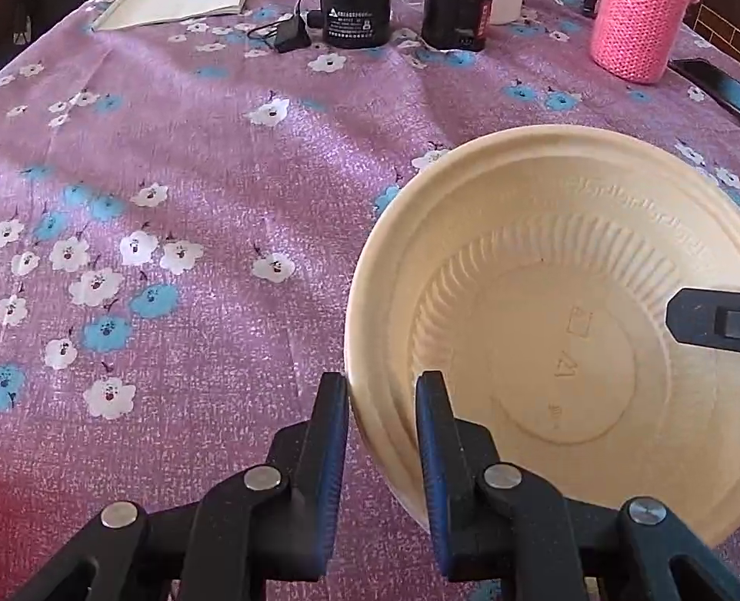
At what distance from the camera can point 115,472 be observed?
0.451 feet

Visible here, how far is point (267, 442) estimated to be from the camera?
151 mm

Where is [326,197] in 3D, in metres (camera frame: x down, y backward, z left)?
(-0.049, -0.223, 0.021)

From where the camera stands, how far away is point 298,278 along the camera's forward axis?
0.634ft

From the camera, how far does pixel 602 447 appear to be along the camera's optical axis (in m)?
0.147

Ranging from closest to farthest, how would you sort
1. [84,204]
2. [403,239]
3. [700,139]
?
1. [403,239]
2. [84,204]
3. [700,139]

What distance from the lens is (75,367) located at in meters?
0.161

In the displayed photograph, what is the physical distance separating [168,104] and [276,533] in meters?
0.295

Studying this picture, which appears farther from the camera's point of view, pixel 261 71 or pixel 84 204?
pixel 261 71

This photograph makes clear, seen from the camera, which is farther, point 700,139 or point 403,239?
point 700,139

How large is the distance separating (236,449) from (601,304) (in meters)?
0.141

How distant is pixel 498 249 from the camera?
0.162 m

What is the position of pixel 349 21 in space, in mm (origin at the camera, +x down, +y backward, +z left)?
(-219, -326, 17)

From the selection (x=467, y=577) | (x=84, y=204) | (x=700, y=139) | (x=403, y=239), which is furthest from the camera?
(x=700, y=139)

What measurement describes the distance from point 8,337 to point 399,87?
0.267m

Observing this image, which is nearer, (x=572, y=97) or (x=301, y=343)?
(x=301, y=343)

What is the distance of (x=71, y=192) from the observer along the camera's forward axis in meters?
0.220

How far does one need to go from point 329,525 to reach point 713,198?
0.519 feet

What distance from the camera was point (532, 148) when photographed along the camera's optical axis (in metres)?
0.148

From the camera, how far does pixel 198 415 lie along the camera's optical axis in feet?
0.507

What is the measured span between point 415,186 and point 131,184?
168mm

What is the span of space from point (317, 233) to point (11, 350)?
0.150m

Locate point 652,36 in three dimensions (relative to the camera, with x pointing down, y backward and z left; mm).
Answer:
(-223, -307, -245)
